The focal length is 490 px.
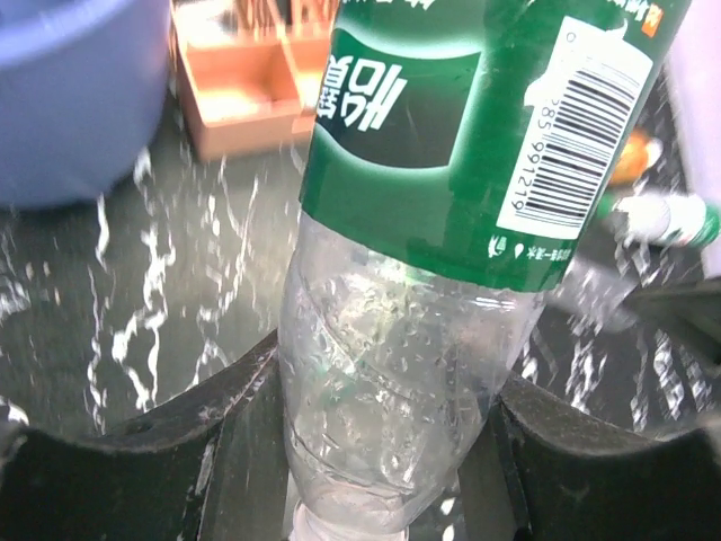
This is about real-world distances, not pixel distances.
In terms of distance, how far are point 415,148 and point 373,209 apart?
11 mm

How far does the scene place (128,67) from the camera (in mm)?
257

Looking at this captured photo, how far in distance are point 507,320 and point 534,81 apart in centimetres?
3.7

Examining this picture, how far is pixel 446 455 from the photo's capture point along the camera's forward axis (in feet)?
0.299

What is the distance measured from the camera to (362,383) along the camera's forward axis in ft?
0.281

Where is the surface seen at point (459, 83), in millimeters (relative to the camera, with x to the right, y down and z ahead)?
(13, -25, 66)

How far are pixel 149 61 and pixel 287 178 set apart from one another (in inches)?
8.18

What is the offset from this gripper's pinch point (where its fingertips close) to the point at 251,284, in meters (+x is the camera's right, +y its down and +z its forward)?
(-0.105, -0.007, 0.310)

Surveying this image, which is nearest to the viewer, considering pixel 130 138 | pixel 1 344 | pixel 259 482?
pixel 259 482

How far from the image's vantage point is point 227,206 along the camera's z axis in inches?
18.18

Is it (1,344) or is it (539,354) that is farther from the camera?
(539,354)

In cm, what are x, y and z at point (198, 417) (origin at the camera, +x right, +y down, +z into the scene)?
(-2.6, 2.4, 7.9)

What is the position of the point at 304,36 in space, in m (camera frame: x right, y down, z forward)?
(-0.047, -0.198, 0.414)

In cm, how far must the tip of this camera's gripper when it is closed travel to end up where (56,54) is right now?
15.9

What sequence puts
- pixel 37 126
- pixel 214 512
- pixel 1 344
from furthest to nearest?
pixel 1 344 > pixel 37 126 > pixel 214 512

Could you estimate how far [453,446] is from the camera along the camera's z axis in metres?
0.091

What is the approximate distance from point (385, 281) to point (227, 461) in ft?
0.117

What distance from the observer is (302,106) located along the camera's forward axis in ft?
1.352

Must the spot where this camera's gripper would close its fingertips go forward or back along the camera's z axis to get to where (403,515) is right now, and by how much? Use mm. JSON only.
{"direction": "back", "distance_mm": 51}

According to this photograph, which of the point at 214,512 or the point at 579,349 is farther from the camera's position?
the point at 579,349

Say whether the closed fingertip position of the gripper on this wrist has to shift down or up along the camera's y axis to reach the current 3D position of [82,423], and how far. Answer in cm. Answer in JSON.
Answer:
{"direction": "down", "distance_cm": 10.4}

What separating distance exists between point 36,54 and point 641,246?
673 mm

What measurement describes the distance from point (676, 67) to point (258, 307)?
0.707 meters

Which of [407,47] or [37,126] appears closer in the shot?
[407,47]

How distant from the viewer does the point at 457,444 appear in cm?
9.1

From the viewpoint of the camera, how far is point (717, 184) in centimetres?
68.1

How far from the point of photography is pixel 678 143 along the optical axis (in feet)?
2.254
